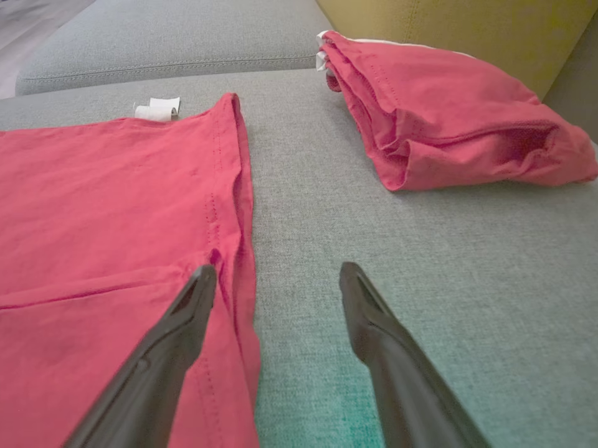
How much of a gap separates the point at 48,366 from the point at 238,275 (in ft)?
0.271

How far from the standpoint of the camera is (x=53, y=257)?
137 mm

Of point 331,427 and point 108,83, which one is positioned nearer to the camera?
point 331,427

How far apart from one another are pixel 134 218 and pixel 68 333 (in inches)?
2.58

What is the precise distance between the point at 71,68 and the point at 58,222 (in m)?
0.426

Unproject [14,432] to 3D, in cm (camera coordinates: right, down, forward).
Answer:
(-10.1, 7.4, 9.1)

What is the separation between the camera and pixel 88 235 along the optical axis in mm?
148

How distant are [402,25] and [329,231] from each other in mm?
435

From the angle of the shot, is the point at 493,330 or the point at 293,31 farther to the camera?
the point at 293,31

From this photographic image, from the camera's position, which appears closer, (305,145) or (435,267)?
(435,267)

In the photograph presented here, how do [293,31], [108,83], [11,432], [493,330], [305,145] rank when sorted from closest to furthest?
[11,432] < [493,330] < [305,145] < [108,83] < [293,31]

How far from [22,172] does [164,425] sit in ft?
0.650

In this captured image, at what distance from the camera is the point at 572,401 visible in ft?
0.383

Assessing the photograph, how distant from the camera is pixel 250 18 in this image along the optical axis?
0.518 metres

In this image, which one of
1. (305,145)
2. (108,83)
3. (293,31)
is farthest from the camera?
(293,31)

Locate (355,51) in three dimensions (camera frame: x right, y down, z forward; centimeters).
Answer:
(3.8, -11.6, 21.9)

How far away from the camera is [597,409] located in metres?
0.116

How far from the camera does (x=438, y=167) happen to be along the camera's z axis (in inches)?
6.84

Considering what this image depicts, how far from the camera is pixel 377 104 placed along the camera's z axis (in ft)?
0.638

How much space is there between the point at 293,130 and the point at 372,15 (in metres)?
0.402

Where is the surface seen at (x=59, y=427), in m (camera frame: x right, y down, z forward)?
(-0.085, 0.072, 0.094)

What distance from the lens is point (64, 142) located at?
0.199 m

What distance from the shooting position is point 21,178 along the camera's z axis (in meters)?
0.173
